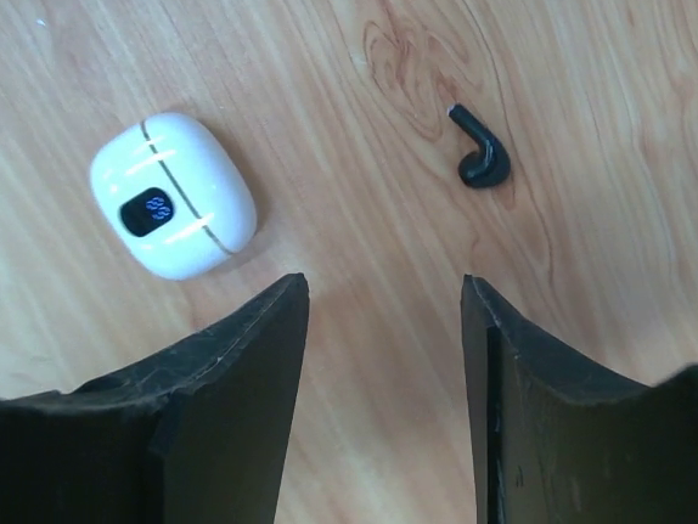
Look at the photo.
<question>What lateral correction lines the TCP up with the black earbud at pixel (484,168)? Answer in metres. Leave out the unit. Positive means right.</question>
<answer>0.036</answer>
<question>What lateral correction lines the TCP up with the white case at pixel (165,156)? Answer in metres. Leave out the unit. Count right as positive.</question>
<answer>-0.068</answer>
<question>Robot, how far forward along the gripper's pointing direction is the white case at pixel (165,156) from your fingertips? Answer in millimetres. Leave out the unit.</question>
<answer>42</answer>
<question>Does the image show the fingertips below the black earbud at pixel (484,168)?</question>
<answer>yes</answer>
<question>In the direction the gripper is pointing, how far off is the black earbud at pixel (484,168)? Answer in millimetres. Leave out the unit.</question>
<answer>51</answer>
